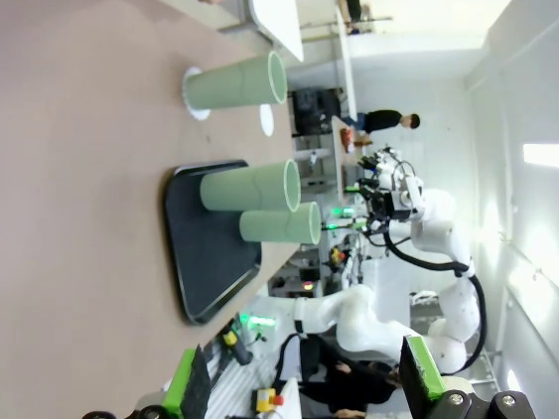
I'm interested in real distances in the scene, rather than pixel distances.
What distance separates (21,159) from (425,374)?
1.216ft

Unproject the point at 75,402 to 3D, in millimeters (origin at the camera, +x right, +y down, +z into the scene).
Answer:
(-229, 214, 319)

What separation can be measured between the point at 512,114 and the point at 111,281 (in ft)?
14.05

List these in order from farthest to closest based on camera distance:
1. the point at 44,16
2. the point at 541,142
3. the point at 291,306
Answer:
1. the point at 541,142
2. the point at 291,306
3. the point at 44,16

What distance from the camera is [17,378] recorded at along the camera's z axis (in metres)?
0.25

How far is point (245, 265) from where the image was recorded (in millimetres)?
789

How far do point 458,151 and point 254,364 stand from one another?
4.84 metres

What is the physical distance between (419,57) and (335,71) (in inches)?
39.71

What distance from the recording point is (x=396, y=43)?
353.3 centimetres

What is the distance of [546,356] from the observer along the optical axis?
2692mm

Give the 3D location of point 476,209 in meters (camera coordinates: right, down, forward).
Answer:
(2.986, -0.030, 4.953)

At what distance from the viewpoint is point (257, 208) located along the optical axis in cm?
59.5

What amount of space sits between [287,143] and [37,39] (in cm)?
90.8

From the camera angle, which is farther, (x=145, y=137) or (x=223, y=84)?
(x=223, y=84)

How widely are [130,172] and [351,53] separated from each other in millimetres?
3789

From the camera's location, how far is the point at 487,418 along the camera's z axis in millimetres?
79

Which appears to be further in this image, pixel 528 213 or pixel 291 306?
pixel 528 213

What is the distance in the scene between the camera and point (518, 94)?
315.9 centimetres

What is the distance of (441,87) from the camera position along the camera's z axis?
4.79 meters

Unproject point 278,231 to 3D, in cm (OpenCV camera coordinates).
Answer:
(-0.2, 4.5, 73.1)

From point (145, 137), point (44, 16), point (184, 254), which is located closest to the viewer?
point (44, 16)

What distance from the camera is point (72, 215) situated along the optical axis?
357 millimetres

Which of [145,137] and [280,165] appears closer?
[145,137]
